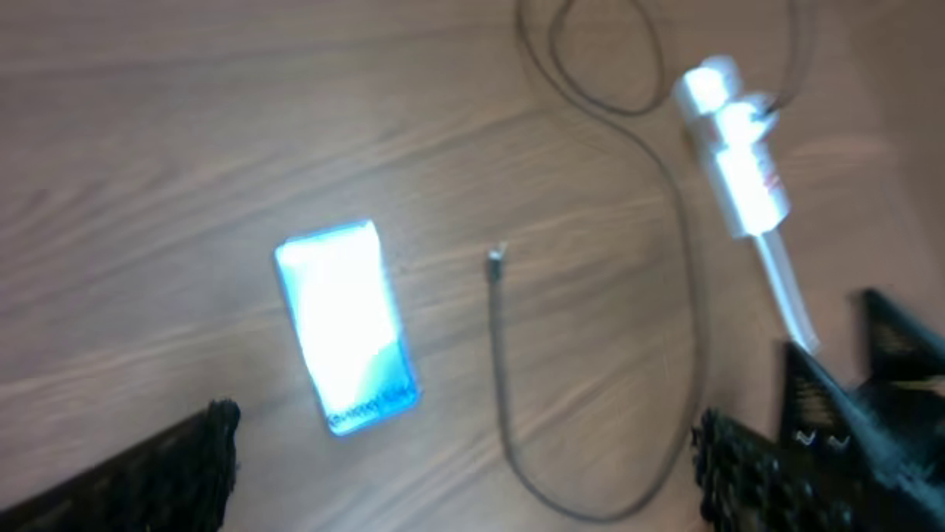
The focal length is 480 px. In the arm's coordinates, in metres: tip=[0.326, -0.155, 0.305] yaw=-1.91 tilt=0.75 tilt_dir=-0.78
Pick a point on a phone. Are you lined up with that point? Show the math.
Phone: at (330, 260)
Where the gripper would land if lowered vertically: (324, 384)
Error right in the image: about -0.002 m
Error up in the image: about 0.098 m
Image right, in the arm's axes = (cos(yaw), sin(yaw)) = (cos(-1.91), sin(-1.91)) = (-0.333, -0.943)
Image up, in the arm's axes = (-sin(yaw), cos(yaw)) = (0.943, -0.333)
Move = error right * image right + error up * image up = -0.002 * (-0.333, -0.943) + 0.098 * (0.943, -0.333) = (0.093, -0.031) m
Target = tip + move = (0.326, -0.155) + (0.093, -0.031) = (0.419, -0.186) m
Length of the move = sqrt(0.093^2 + (-0.031)^2) = 0.098 m
Lined up (within 0.02 m)? 0.098 >= 0.02, so no
